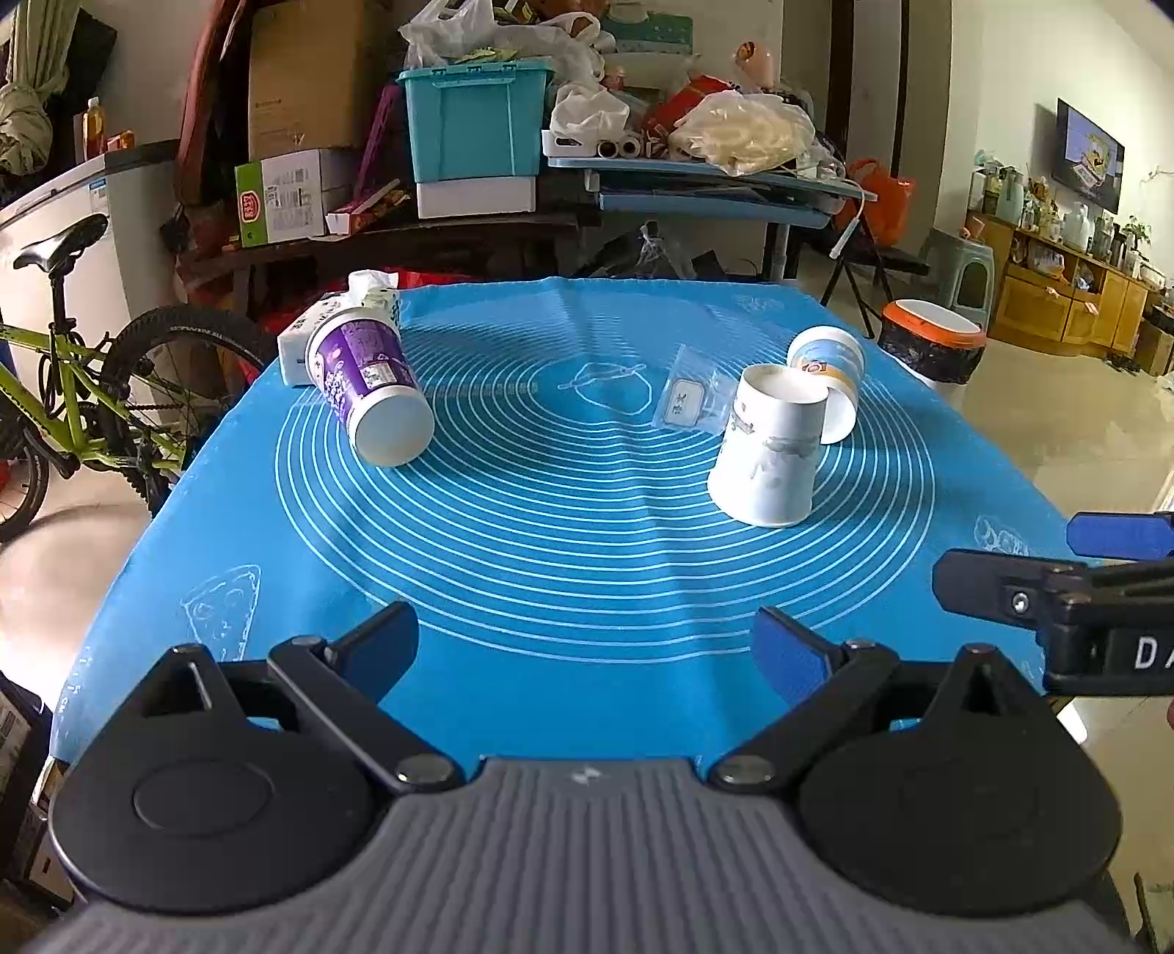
Question: Dragging both straight at the camera, does the green bicycle reach it before the purple-and-white cup located at (356, 362)?
Answer: No.

Question: Gust hitting the green bicycle on its centre-facing side: would it move right or left in the photo?
Answer: Left.

Question: Is a rightward sweep from the image centre the one that risks meeting the white paper cup located at (764, 472)?
Answer: Yes.

Question: Consider two claims. First: the green bicycle is farther from the lens than the purple-and-white cup located at (356, 362). Second: the purple-and-white cup located at (356, 362) is farther from the lens than the green bicycle. Which one is correct, the second claim or the first claim?
Answer: The first claim.

Question: If the camera were pointing due south, would the green bicycle be west or east of the white paper cup located at (764, 472)?
Answer: East.

